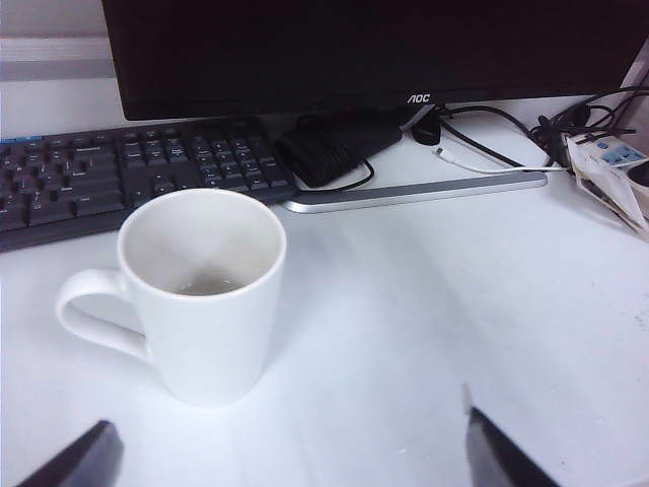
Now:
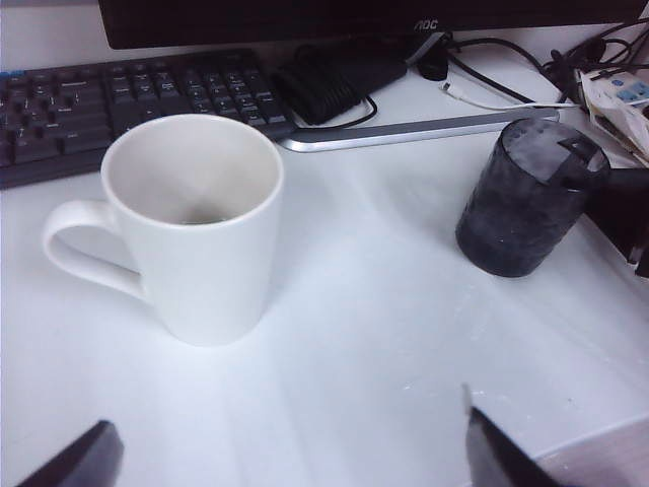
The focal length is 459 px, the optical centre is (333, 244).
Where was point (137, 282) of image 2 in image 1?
[142, 344]
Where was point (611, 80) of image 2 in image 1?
[597, 143]
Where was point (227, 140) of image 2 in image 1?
[234, 211]
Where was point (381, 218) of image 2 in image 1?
[378, 278]
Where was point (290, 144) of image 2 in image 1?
[292, 206]
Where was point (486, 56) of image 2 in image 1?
[476, 122]
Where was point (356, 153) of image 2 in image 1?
[354, 214]
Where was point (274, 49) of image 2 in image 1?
[277, 116]
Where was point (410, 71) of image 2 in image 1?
[404, 136]
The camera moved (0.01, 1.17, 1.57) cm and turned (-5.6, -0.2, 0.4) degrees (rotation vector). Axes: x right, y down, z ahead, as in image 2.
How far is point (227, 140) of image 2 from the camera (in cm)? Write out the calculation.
In image 1: (234, 211)
Lens distortion: small
With the camera's turn undone = (234, 211) rotated by (5.6, 0.2, -0.4) degrees = (234, 166)
Disparity in y = 166 - 140 = 26 px
Pixels from centre = 166 - 244 = -78 px
Depth = (focal length * move down - pixels from centre * move ahead) / disparity = (459 * 1.17 - (-78) * 1.57) / 26 = (537.03 - (-122.46)) / 26 = 659.49 / 26 = 25.4 cm
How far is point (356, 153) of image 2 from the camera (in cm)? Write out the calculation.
In image 1: (354, 214)
Lens distortion: small
With the camera's turn undone = (354, 214) rotated by (5.6, 0.2, -0.4) degrees = (355, 168)
Disparity in y = 168 - 153 = 15 px
Pixels from centre = 168 - 244 = -76 px
Depth = (focal length * move down - pixels from centre * move ahead) / disparity = (459 * 1.17 - (-76) * 1.57) / 15 = (537.03 - (-119.32)) / 15 = 656.35 / 15 = 43.8 cm
